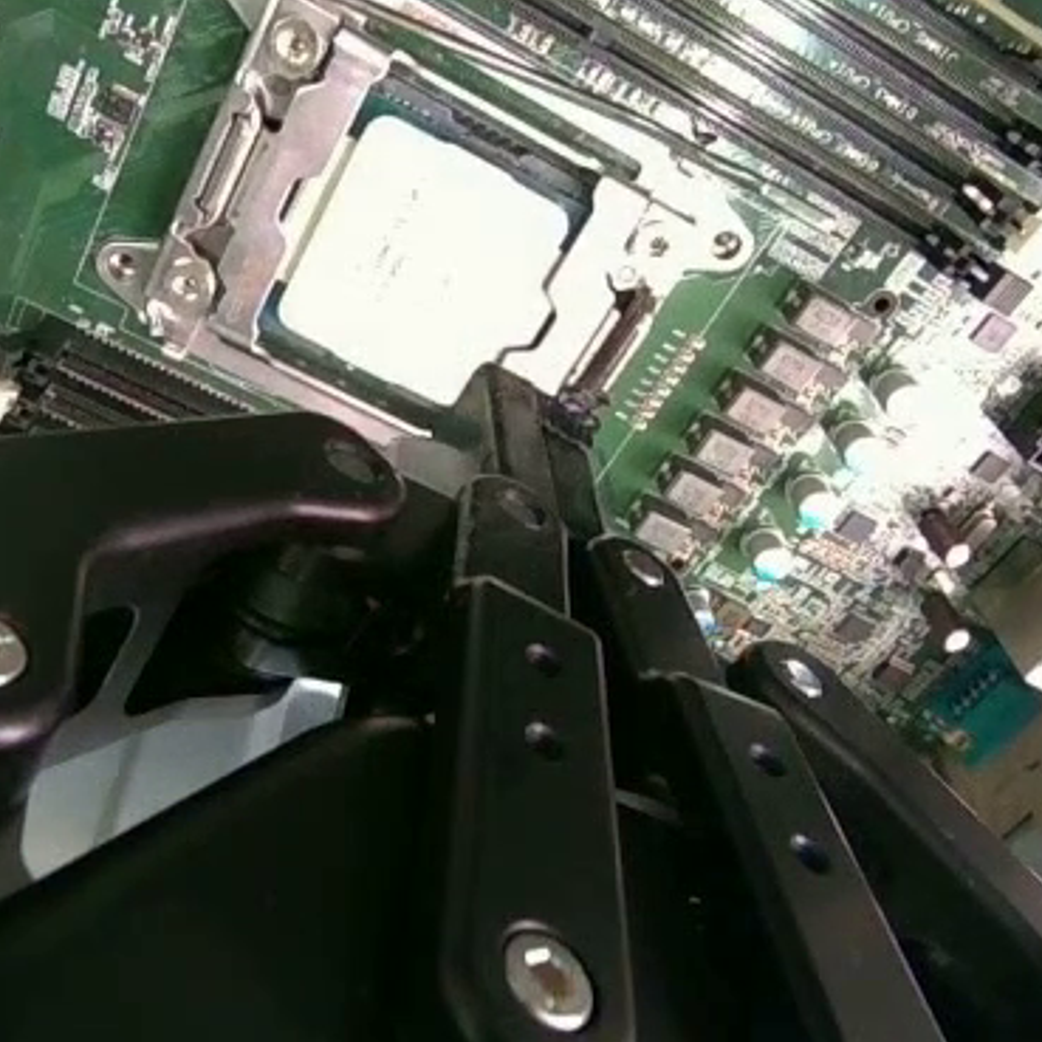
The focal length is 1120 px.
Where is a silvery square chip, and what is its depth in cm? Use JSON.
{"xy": [422, 255], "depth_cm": 19.3}
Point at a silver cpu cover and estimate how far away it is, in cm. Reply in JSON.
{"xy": [269, 97], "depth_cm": 18.5}
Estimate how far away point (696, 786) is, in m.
0.091
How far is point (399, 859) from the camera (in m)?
0.076
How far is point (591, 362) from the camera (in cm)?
20.7
